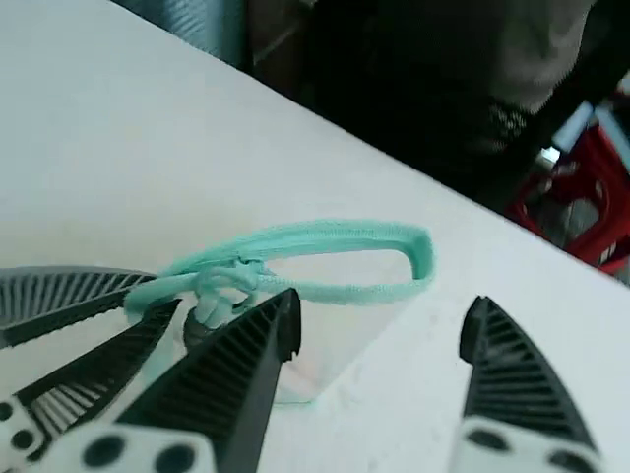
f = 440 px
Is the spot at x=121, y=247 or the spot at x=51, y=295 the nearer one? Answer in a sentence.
Weighing the spot at x=121, y=247 against the spot at x=51, y=295 for camera distance, the nearer is the spot at x=51, y=295.
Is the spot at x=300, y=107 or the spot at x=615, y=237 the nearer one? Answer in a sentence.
Weighing the spot at x=300, y=107 against the spot at x=615, y=237 for camera distance, the nearer is the spot at x=300, y=107.
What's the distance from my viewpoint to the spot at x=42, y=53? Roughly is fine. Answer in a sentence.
The scene depth at the spot at x=42, y=53 is 47 cm.
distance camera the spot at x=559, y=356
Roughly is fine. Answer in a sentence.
The spot at x=559, y=356 lies at roughly 42 cm from the camera.
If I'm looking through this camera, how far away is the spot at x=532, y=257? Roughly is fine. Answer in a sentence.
Measured from the camera, the spot at x=532, y=257 is 48 cm away.
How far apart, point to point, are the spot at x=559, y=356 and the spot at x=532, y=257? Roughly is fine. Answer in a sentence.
The distance from the spot at x=559, y=356 to the spot at x=532, y=257 is 10 cm.
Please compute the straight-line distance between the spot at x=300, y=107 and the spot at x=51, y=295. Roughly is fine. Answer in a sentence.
The distance separating the spot at x=300, y=107 and the spot at x=51, y=295 is roughly 39 cm.
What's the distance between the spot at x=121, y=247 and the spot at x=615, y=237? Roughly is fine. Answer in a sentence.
As the crow flies, the spot at x=121, y=247 to the spot at x=615, y=237 is 120 cm.
